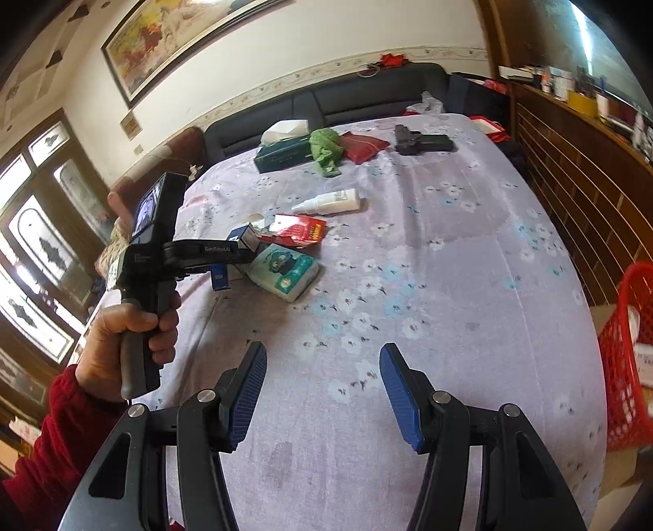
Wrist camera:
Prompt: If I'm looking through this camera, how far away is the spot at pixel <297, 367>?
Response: 21.5 centimetres

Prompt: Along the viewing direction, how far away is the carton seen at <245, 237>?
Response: 31.6 centimetres

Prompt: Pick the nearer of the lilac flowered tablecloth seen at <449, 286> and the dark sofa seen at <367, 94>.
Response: the lilac flowered tablecloth

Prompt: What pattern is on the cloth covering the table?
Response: It has small blue and white flowers scattered over a pale lilac background.

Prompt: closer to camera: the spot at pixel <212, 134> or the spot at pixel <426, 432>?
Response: the spot at pixel <426, 432>

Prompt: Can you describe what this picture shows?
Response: A person's hand holds a black gripper device near a table with a pale flowered cloth, on which small packets, boxes, a white tube and a green cloth are lying, with a dark sofa behind.

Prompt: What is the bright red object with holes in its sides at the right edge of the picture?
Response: A plastic basket

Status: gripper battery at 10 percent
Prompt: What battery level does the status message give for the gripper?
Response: The gripper battery is at 10 percent.

